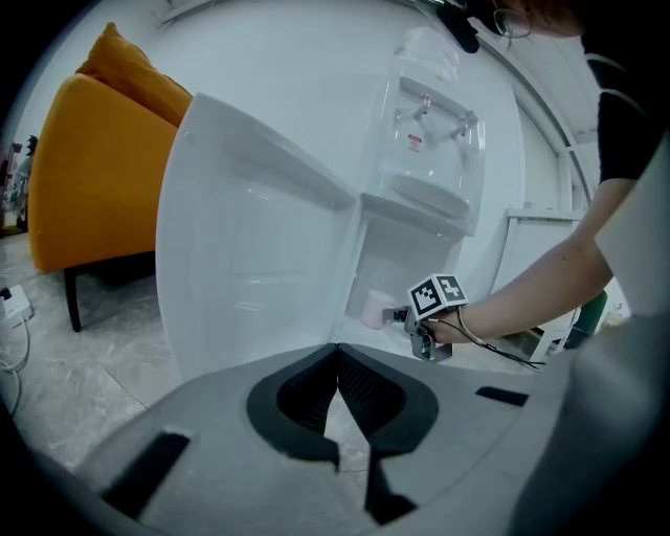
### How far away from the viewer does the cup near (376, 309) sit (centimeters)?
44.1

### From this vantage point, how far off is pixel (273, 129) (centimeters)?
12.5

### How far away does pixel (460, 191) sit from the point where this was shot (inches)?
12.1

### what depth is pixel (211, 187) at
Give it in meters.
0.107

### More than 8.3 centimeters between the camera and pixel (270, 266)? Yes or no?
Yes.

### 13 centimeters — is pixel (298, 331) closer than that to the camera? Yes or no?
No.

